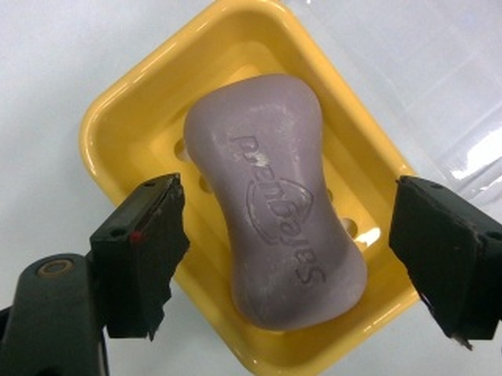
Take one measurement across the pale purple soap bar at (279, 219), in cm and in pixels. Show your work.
Real size ≈ 8.5 cm
Opposite edges: (240, 81), (310, 324)
Size in pixels = √((310 - 240)² + (324 - 81)²) = 253 px
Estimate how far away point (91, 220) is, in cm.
15.9
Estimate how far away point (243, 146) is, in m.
0.097
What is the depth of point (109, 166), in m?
0.124
